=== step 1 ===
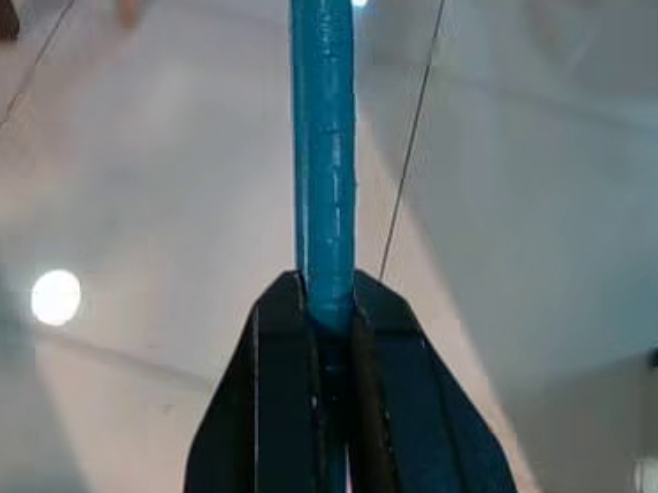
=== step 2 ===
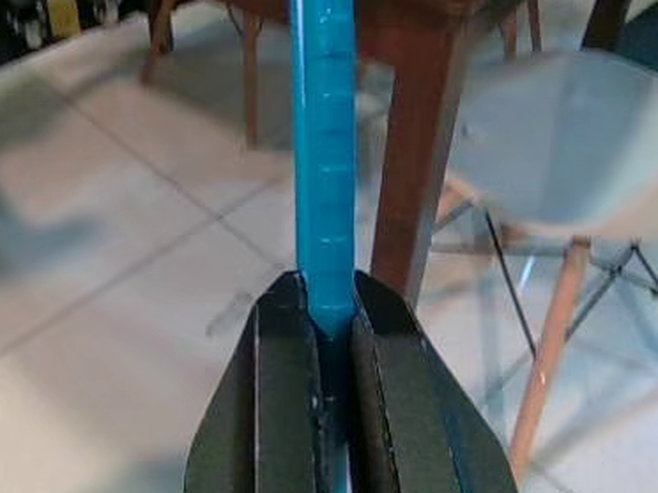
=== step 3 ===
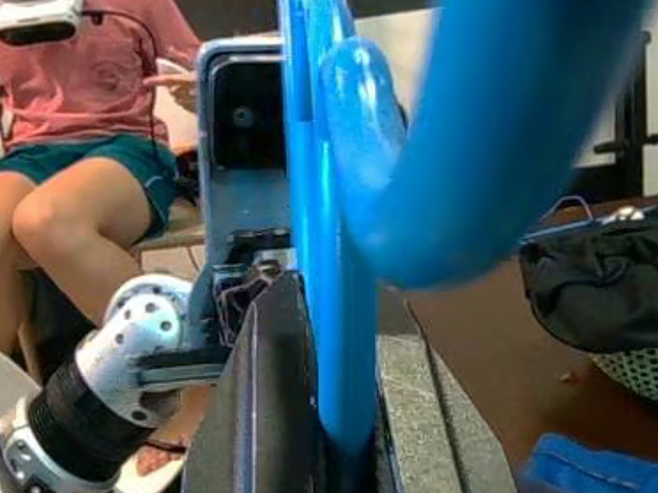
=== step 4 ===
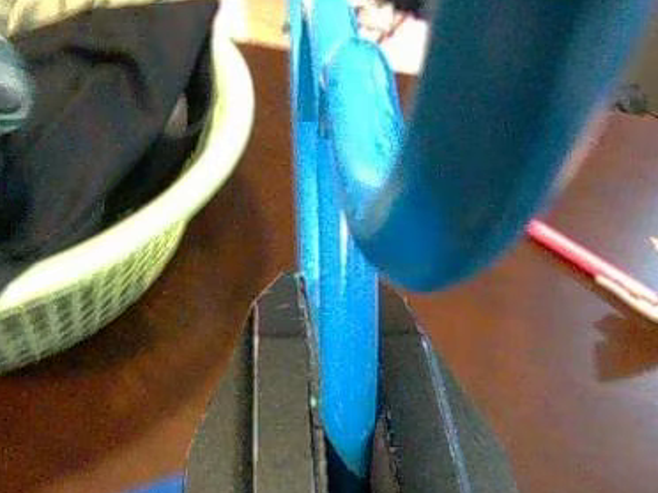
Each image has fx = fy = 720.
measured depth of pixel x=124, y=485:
26.8cm
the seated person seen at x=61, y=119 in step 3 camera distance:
116.6cm
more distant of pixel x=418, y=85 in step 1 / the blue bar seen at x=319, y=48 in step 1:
pixel x=418, y=85 in step 1
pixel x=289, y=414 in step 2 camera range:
7.5cm
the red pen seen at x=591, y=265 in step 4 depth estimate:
36.6cm
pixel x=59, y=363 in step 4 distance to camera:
31.2cm
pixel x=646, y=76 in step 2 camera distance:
92.6cm
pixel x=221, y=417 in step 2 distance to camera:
7.8cm
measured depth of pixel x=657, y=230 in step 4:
39.6cm
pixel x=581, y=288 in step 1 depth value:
93.8cm
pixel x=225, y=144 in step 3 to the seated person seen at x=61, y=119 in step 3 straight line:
100.2cm
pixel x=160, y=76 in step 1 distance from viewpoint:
97.8cm
